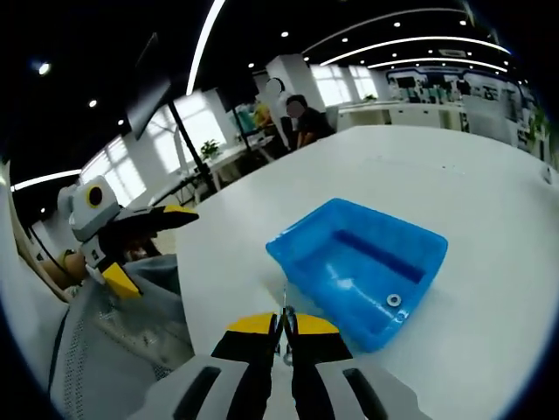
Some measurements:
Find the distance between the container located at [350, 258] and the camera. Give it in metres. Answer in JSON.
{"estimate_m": 0.22}

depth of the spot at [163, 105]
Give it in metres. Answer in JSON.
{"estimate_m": 2.70}

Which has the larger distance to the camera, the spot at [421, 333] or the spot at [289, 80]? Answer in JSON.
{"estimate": "spot at [289, 80]"}

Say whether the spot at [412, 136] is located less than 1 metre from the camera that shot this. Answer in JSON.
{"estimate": true}

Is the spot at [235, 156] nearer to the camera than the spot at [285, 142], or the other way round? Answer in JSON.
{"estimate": "spot at [235, 156]"}

